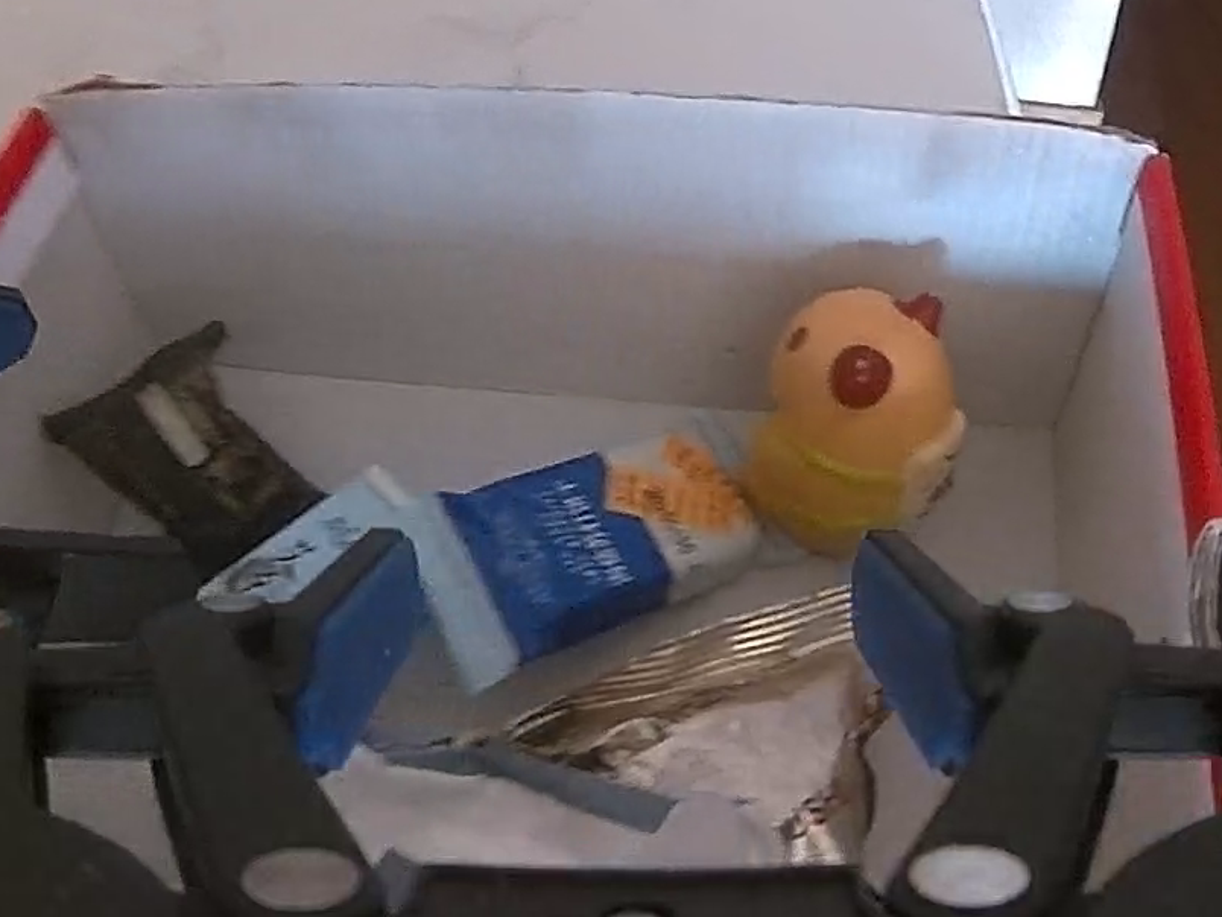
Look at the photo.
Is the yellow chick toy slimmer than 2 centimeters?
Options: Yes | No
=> No
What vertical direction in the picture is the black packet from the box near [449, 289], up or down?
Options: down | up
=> down
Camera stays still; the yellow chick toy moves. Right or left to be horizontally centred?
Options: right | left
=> left
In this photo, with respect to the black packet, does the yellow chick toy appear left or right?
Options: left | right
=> right
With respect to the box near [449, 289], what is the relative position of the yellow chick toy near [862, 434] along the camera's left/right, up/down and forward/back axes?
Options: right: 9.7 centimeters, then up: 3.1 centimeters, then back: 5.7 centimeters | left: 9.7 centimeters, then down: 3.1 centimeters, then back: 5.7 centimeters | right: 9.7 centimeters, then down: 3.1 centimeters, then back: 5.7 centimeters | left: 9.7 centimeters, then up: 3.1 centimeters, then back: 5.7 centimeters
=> right: 9.7 centimeters, then down: 3.1 centimeters, then back: 5.7 centimeters
